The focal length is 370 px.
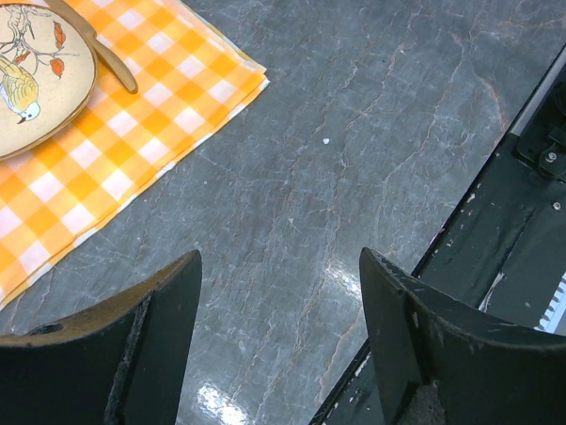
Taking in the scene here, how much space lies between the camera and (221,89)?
0.409 m

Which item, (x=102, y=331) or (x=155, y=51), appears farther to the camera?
(x=155, y=51)

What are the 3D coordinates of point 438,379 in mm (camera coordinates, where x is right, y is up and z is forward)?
(31, -34, 74)

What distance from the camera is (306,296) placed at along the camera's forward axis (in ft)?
1.135

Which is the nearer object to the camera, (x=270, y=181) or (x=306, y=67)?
(x=270, y=181)

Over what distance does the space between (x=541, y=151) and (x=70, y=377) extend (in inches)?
18.38

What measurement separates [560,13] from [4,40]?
0.678 meters

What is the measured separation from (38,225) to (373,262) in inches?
13.96

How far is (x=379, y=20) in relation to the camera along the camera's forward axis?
1.498ft

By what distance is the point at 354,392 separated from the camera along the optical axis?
1.048ft

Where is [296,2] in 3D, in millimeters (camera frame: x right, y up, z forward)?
(17, 266, 463)

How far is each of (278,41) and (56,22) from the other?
253mm

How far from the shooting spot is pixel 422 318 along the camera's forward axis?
8.3 cm

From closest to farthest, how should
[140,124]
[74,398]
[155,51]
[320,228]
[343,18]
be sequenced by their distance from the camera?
[74,398] < [320,228] < [140,124] < [155,51] < [343,18]

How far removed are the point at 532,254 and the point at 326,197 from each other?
210 mm

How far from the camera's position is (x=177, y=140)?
1.274 feet

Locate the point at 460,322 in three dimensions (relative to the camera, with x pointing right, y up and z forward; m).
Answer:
(0.037, -0.023, 0.076)

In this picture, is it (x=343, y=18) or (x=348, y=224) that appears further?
(x=343, y=18)

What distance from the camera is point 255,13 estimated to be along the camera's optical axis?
454mm

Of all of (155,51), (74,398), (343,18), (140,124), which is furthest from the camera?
(343,18)

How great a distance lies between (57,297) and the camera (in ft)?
1.116

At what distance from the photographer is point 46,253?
34.8cm

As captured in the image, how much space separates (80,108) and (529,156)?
1.563 ft
